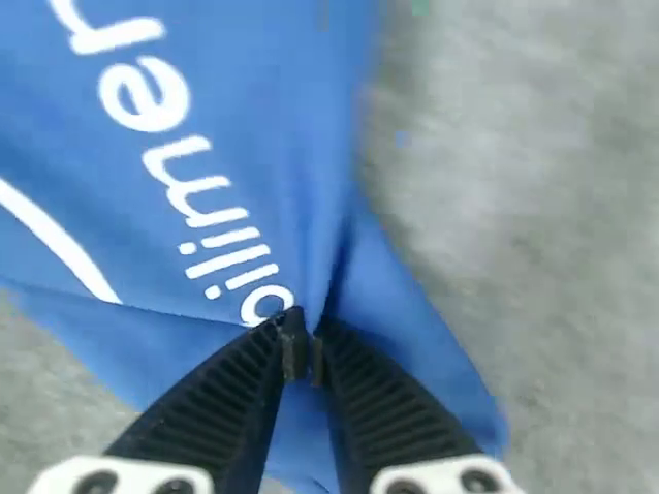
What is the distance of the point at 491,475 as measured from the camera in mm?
74

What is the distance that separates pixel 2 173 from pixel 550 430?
16.9cm

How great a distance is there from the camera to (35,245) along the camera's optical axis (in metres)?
0.117

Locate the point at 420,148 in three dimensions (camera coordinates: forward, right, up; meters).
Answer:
(0.113, 0.022, 0.024)

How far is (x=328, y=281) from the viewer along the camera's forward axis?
0.390 ft

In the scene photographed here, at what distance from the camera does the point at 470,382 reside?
0.131 m

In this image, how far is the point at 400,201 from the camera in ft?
0.389

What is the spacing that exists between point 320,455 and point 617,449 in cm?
9.9

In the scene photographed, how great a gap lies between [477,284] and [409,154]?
0.137 ft

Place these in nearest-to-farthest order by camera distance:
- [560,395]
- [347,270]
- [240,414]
[240,414], [347,270], [560,395]

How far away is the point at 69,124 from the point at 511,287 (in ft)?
0.387

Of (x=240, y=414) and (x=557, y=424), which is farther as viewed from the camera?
(x=557, y=424)

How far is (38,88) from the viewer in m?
0.104

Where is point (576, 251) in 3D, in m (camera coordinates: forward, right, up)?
(0.124, 0.067, -0.001)

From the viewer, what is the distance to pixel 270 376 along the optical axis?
105 mm

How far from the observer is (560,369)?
139 mm

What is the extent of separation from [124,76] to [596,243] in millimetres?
124

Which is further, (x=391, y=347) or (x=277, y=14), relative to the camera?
(x=391, y=347)

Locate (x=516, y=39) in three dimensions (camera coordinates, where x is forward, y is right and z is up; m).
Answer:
(0.104, 0.042, 0.047)

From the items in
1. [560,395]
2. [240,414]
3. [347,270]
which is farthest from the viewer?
[560,395]

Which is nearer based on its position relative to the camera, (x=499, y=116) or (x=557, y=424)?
(x=499, y=116)

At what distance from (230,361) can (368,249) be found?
42 millimetres

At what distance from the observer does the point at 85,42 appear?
0.102 m
